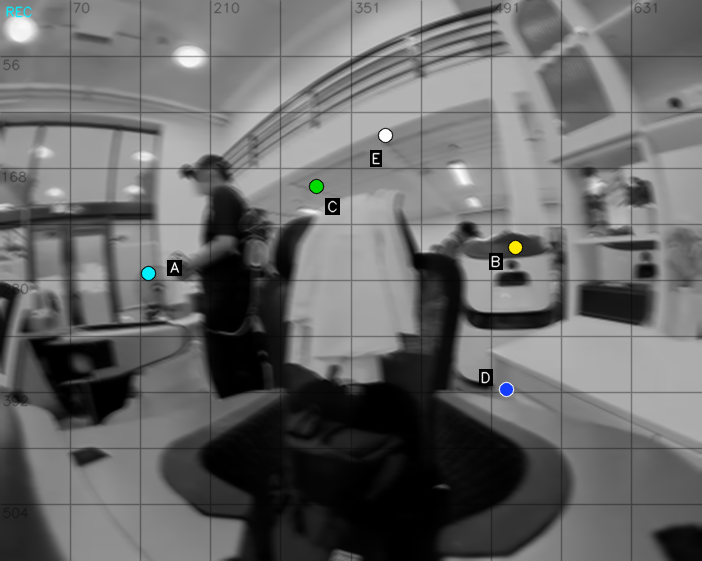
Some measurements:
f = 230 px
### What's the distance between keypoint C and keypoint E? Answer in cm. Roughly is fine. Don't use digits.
two hundred seven centimetres

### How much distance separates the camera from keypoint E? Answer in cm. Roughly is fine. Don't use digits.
two hundred twenty-eight centimetres

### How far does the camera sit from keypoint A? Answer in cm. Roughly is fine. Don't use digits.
three hundred seventeen centimetres

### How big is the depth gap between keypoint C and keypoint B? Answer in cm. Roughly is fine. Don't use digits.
three hundred three centimetres

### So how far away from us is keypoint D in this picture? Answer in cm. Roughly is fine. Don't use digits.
forty-four centimetres

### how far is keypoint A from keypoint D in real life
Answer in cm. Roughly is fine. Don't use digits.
four hundred seventy-three centimetres

